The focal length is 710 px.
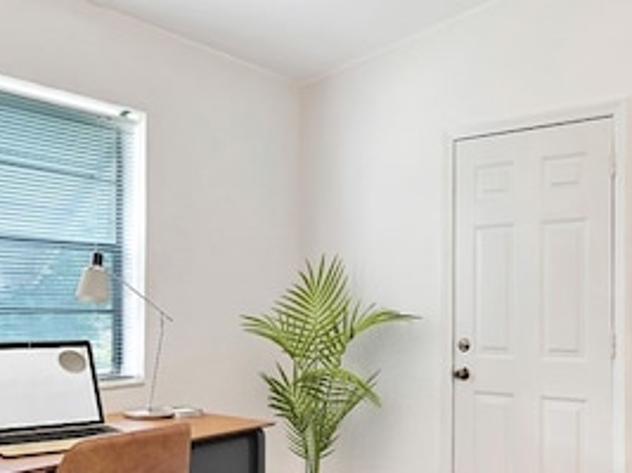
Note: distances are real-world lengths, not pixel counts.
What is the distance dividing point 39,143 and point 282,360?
5.55 feet

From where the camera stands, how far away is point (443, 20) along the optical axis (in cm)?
364

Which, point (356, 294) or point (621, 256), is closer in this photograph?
point (621, 256)

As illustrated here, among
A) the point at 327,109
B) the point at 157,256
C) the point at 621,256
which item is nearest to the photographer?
the point at 621,256

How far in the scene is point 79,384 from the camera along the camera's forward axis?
285cm

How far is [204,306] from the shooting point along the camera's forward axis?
3671 mm

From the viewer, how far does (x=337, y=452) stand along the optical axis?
3.94 metres

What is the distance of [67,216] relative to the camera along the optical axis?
128 inches

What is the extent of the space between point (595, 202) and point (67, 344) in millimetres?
2296

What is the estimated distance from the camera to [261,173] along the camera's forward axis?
4.03 metres

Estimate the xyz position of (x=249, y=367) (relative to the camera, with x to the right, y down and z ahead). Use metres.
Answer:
(-0.34, 0.72, 3.86)

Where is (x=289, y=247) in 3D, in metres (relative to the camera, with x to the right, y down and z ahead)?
(-0.13, 0.08, 4.19)

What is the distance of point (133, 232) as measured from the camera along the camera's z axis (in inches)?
136

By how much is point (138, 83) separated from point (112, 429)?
1.61 metres

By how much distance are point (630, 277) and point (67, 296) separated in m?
2.44

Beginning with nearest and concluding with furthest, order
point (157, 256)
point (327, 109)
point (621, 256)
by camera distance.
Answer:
1. point (621, 256)
2. point (157, 256)
3. point (327, 109)

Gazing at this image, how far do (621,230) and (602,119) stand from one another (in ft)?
1.67

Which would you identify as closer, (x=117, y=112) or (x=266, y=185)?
(x=117, y=112)

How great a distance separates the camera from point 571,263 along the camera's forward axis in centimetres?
312

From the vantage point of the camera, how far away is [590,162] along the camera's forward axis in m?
3.09

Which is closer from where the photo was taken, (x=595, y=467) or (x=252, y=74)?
(x=595, y=467)

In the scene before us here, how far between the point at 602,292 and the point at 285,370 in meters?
1.84

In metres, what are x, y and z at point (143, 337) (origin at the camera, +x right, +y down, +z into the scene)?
(-0.79, 0.48, 3.42)
